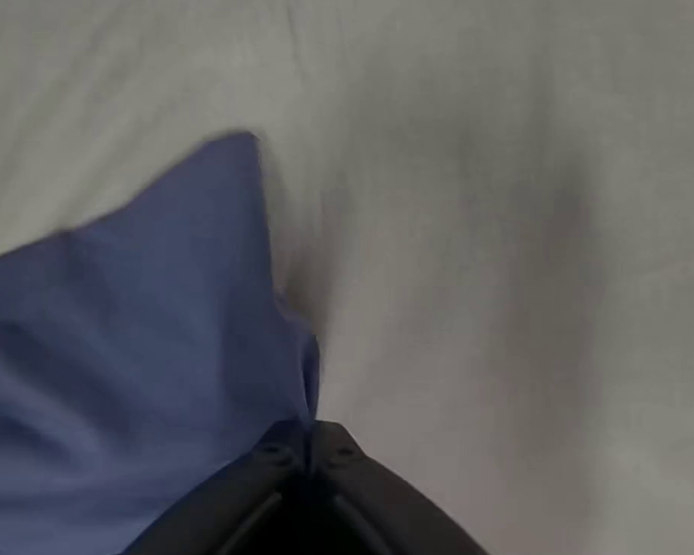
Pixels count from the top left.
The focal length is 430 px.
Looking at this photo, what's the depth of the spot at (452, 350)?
Approx. 14.1 cm.

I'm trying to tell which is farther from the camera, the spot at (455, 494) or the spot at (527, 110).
The spot at (527, 110).

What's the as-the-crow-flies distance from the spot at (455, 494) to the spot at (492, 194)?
Approx. 10.6 cm.

